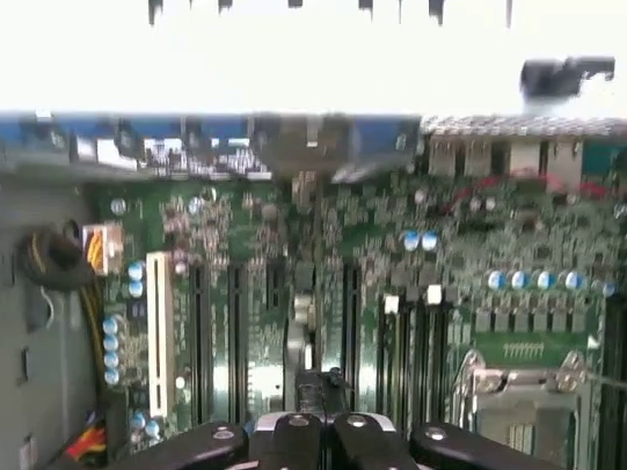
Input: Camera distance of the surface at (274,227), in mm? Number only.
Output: 244
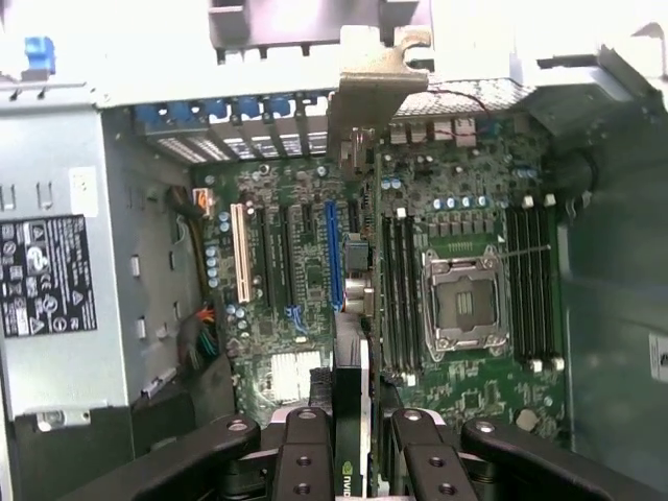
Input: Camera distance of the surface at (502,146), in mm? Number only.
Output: 371
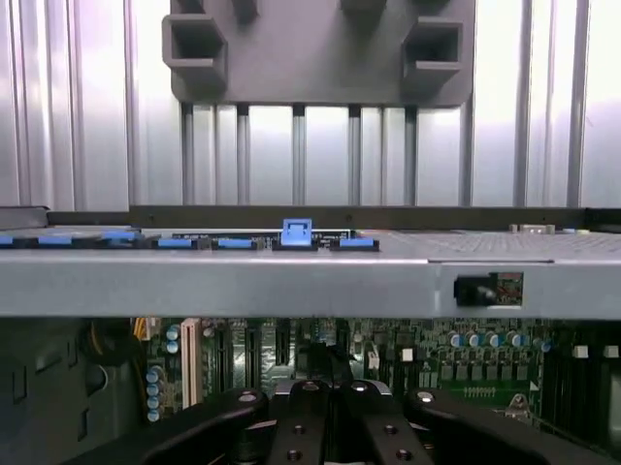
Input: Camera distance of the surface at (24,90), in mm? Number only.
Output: 266
